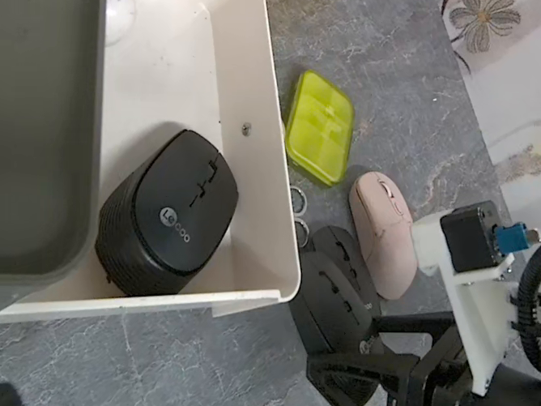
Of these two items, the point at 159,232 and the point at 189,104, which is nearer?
the point at 159,232

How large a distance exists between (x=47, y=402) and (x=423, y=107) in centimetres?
50.9

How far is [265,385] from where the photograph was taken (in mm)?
417

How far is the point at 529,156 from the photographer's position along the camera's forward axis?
31.24 inches

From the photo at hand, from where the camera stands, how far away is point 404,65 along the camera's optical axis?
2.155ft

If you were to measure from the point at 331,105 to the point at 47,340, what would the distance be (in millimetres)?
305

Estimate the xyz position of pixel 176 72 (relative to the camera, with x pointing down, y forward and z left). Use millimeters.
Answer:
(-78, 333, 58)

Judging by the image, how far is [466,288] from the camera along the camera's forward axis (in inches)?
11.99

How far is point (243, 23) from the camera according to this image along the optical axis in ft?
1.102

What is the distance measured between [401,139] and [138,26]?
372mm

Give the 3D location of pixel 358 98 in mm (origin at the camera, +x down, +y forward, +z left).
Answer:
(-108, 576, -96)

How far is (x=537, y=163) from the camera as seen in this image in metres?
0.785

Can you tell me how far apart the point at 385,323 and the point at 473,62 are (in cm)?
57.1

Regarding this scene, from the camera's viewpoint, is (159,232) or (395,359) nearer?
(159,232)

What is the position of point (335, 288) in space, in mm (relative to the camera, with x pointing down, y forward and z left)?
(55, 414, -49)

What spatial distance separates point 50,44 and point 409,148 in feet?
1.700

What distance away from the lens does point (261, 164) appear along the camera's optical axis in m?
0.321

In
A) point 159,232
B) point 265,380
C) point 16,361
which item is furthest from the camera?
point 265,380

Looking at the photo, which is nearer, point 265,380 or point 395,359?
point 395,359

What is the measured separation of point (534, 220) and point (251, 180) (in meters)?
0.622

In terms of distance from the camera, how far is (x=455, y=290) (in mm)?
304

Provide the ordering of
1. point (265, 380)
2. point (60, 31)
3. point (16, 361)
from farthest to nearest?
point (265, 380) → point (16, 361) → point (60, 31)

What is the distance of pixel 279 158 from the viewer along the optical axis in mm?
313
